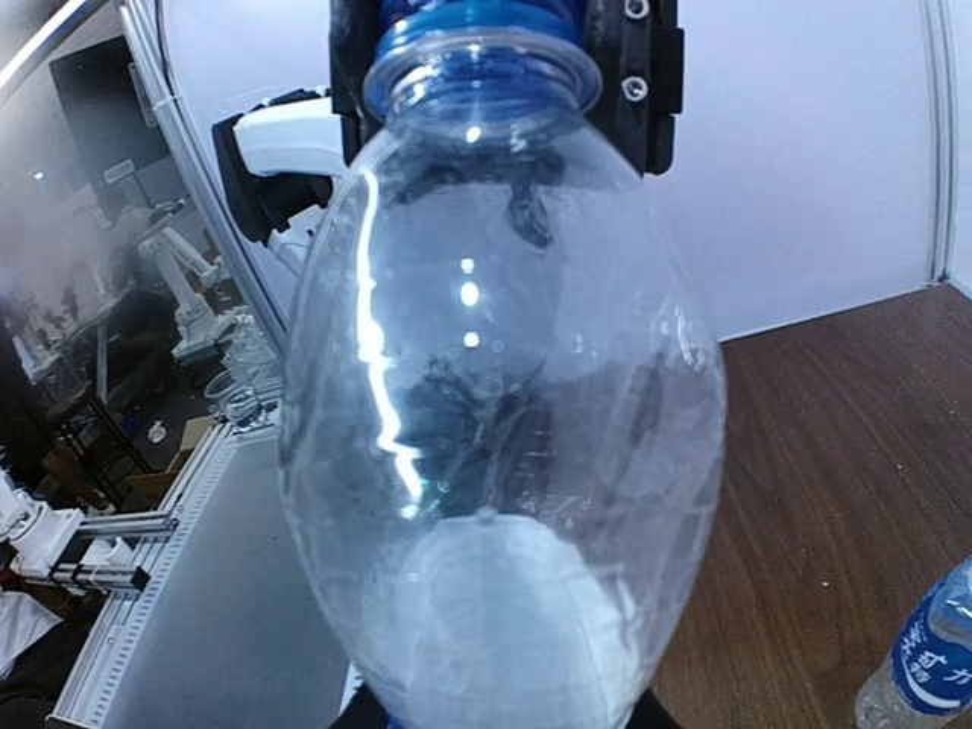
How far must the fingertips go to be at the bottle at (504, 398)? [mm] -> 63
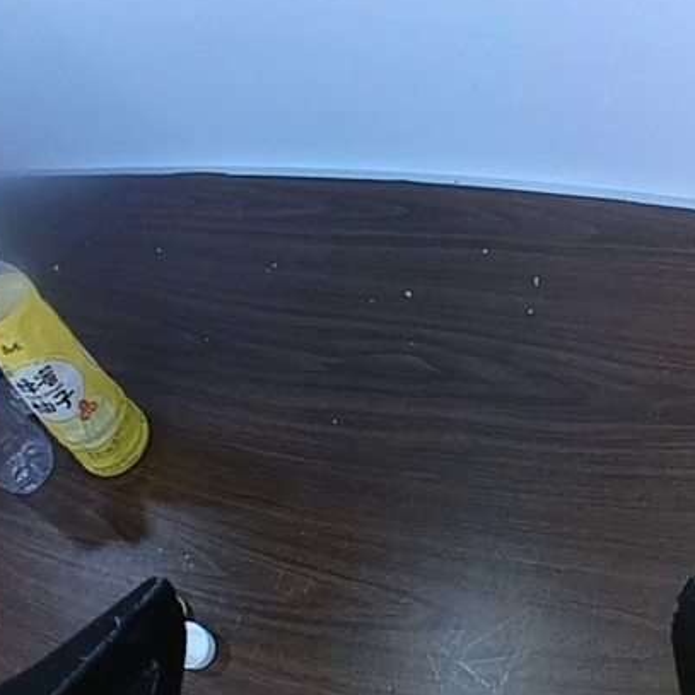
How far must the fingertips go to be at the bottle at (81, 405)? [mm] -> 339
